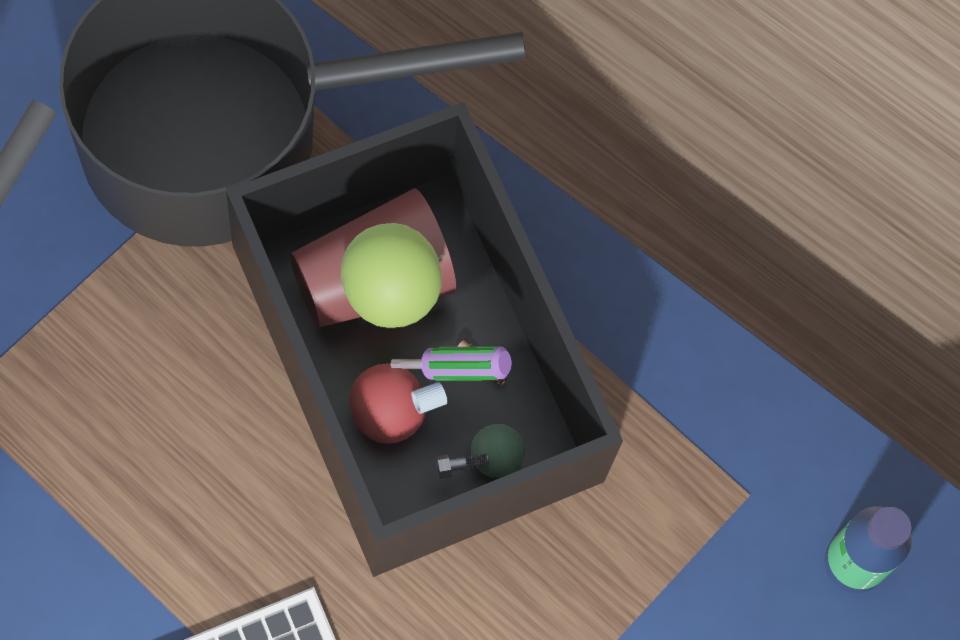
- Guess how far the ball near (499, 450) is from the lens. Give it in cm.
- 170 centimeters
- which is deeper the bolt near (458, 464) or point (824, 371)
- point (824, 371)
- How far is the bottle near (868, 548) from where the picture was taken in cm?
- 164 centimeters
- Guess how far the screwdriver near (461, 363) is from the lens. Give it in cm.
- 165 centimeters
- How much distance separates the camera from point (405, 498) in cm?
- 173 centimeters
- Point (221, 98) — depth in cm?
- 183 centimeters
